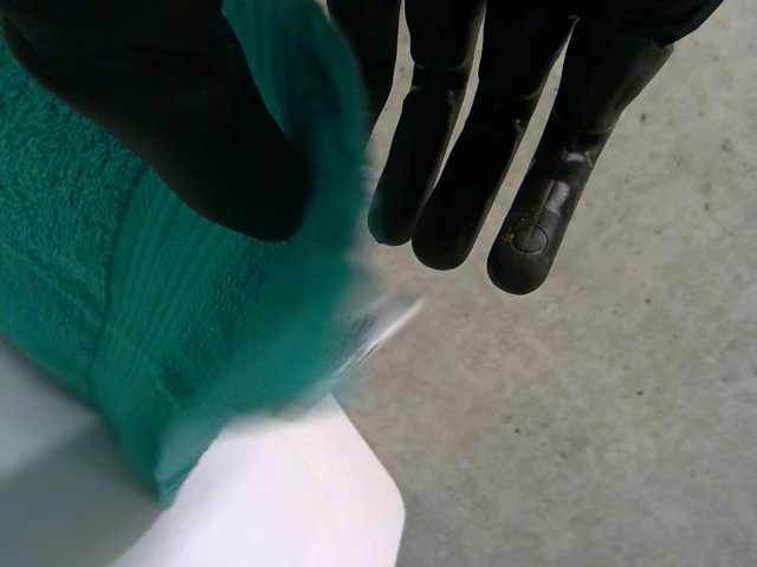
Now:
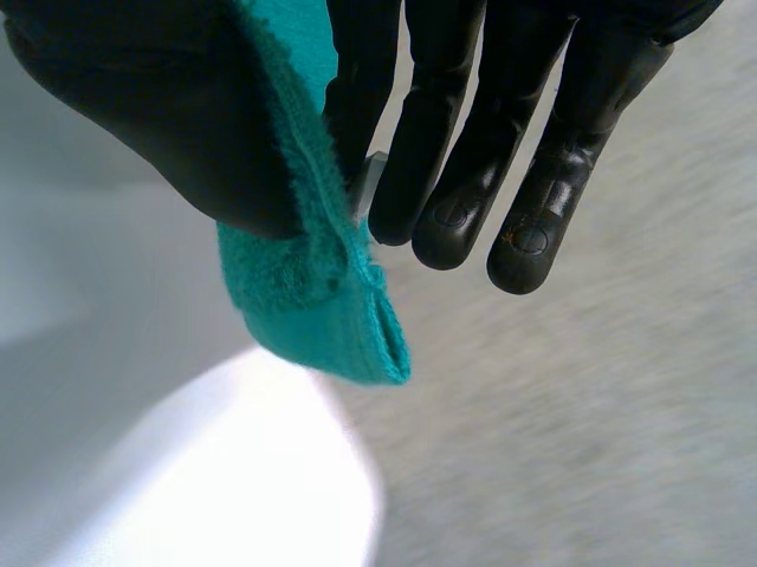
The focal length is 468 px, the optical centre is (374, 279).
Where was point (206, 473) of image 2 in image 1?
[261, 477]
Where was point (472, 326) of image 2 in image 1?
[466, 351]
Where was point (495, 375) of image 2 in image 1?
[489, 390]
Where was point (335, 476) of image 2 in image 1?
[363, 484]
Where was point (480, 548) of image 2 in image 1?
[495, 543]
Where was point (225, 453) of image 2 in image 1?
[274, 463]
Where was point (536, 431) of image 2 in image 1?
[529, 436]
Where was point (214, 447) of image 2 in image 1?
[266, 458]
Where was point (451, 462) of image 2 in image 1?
[461, 468]
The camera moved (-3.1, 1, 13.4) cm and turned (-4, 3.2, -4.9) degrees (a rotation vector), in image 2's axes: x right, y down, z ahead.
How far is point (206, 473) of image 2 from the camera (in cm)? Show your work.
Same point in image 1: (261, 477)
Lens distortion: small
With the camera's turn undone = (261, 477) rotated by (4, -3.2, 4.9) degrees = (221, 431)
Parallax in y = 431 - 473 = -42 px
Pixels from centre = 431 - 279 = 152 px
Depth = (focal length * move down - pixels from centre * move ahead) / parallax = (468 * 1 - 152 * 13.4) / (-42) = (468 - 2036.8) / (-42) = -1568.8 / (-42) = 37.4 cm
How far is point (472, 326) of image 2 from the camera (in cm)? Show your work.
Same point in image 1: (466, 351)
Lens distortion: small
With the camera's turn undone = (466, 351) rotated by (4, -3.2, 4.9) degrees = (433, 324)
Parallax in x = 433 - 472 = -39 px
Pixels from centre = 433 - 374 = 59 px
Depth = (focal length * move right - pixels from centre * move ahead) / parallax = (468 * (-3.1) - 59 * 13.4) / (-39) = (-1450.8 - 790.6) / (-39) = -2241.4 / (-39) = 57.5 cm
